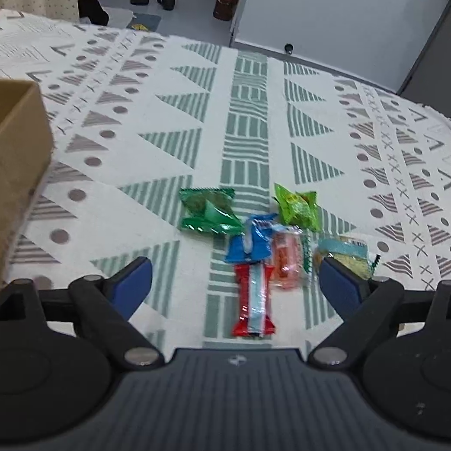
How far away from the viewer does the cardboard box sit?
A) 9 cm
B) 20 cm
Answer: B
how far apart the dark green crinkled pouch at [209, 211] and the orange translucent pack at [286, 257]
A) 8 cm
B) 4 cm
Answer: A
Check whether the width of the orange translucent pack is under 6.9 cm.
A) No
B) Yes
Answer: B
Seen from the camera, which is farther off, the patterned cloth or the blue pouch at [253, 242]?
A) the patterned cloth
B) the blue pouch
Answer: A
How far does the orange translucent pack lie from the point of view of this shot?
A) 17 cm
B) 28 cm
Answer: B
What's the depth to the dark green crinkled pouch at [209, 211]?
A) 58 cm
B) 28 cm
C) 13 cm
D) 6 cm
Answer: B
